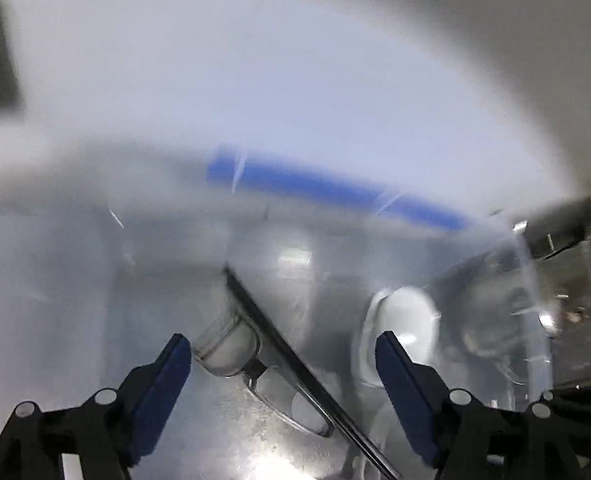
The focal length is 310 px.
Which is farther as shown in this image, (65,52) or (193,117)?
(193,117)

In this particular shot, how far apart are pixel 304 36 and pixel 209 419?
11.11 inches

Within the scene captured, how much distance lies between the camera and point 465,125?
0.213m

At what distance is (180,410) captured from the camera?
20.8 centimetres

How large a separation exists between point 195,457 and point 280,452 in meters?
0.076

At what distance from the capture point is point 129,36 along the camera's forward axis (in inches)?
4.80

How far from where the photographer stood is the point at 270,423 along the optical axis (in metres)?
0.232

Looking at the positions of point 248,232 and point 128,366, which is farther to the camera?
point 248,232

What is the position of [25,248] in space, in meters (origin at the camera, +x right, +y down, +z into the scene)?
(-0.248, 0.000, 0.200)

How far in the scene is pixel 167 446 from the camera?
0.189 meters

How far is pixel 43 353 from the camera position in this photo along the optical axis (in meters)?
0.175

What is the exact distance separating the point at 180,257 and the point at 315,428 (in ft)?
0.654

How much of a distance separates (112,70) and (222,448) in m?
0.290

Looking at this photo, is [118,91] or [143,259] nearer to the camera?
[118,91]

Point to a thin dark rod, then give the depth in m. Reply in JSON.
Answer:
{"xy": [308, 374], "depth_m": 0.245}

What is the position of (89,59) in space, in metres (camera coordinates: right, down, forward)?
(-0.117, -0.110, 0.125)

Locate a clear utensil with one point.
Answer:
[234, 347]

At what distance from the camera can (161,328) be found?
0.757ft

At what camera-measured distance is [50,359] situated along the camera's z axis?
17.6cm
